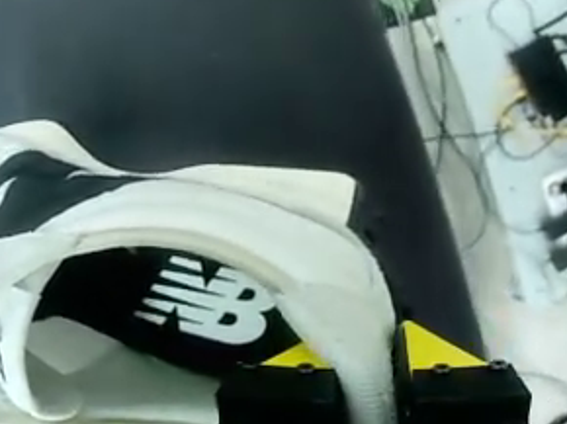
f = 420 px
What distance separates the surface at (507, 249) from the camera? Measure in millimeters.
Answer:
880 millimetres.
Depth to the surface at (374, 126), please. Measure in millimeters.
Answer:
I'd say 263 millimetres.
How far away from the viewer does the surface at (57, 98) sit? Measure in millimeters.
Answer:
Somewhere near 314 millimetres.
